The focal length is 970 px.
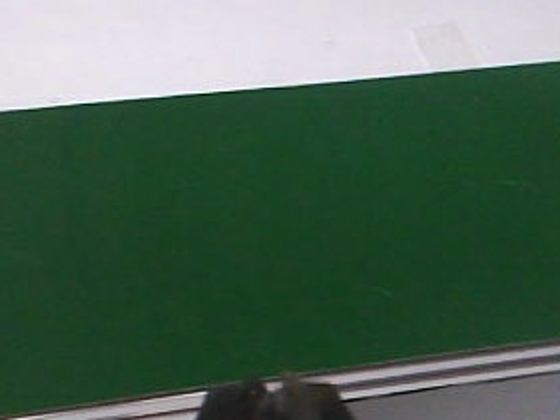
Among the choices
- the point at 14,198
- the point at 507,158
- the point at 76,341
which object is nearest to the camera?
the point at 76,341

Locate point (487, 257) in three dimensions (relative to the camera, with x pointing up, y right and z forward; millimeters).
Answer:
(-19, 82, 386)

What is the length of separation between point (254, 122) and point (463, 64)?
187mm

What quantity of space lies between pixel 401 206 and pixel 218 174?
0.252ft

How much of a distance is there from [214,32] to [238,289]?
0.785ft

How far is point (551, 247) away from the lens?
0.391 m

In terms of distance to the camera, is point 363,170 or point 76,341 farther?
point 363,170

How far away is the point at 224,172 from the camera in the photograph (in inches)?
15.98

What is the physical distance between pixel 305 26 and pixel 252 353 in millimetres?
278

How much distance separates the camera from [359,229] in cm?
39.1

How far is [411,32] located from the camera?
1.899 ft

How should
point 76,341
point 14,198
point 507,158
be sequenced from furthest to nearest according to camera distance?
point 507,158, point 14,198, point 76,341

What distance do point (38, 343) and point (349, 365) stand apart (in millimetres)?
111

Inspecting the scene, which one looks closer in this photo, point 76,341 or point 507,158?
point 76,341

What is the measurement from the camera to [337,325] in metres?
0.361

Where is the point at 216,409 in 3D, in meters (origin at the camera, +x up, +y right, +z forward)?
(-0.022, -0.007, 0.110)

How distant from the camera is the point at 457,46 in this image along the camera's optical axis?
574 millimetres

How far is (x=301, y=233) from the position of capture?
0.387 meters

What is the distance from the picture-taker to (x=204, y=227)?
38.6cm

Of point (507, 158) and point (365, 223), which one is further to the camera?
point (507, 158)

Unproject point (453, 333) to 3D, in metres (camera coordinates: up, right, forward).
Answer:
(-0.046, 0.064, 0.362)

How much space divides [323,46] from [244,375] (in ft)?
0.890

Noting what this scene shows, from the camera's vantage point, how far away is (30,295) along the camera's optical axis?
14.13 inches
